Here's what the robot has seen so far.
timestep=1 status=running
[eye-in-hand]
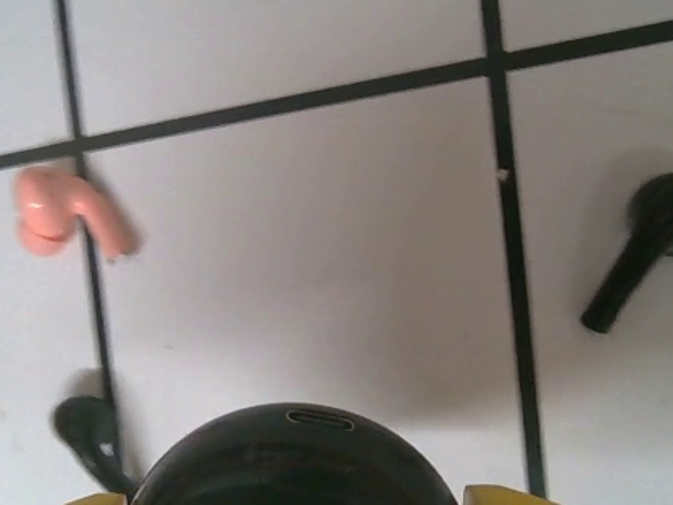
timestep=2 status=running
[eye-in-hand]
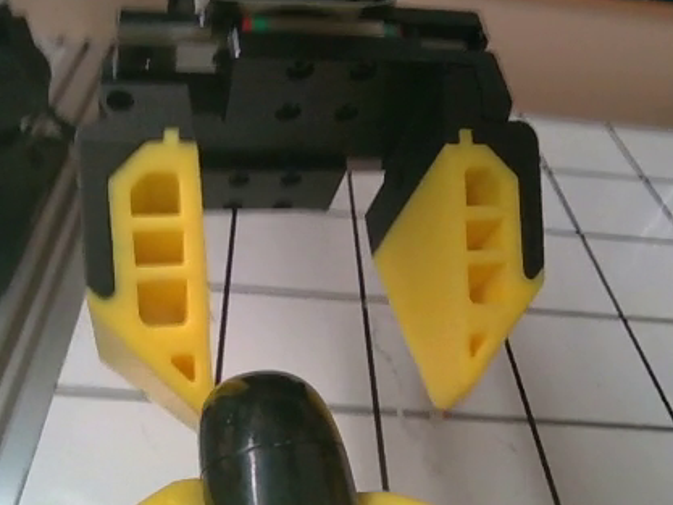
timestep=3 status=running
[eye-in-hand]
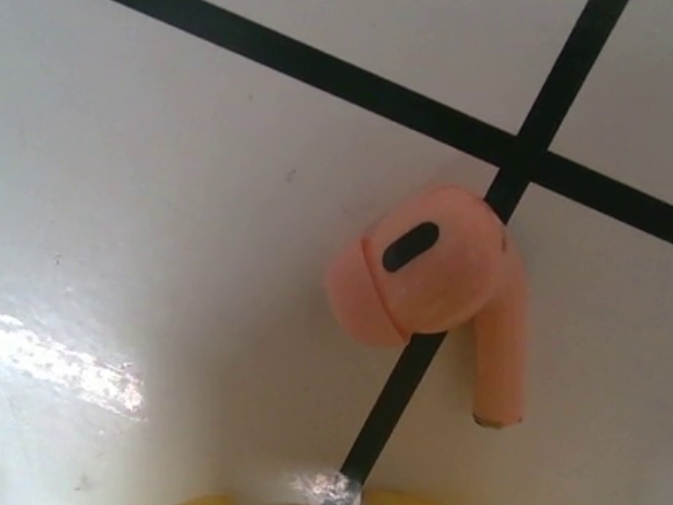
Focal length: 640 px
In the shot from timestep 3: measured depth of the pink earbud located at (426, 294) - 69 millimetres
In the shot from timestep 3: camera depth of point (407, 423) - 87 millimetres
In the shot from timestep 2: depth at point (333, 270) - 490 millimetres
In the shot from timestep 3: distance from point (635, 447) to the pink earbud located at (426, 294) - 42 millimetres
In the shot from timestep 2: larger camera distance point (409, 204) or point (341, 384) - point (341, 384)
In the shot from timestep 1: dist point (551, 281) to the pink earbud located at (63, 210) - 110 millimetres
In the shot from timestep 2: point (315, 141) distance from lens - 181 millimetres
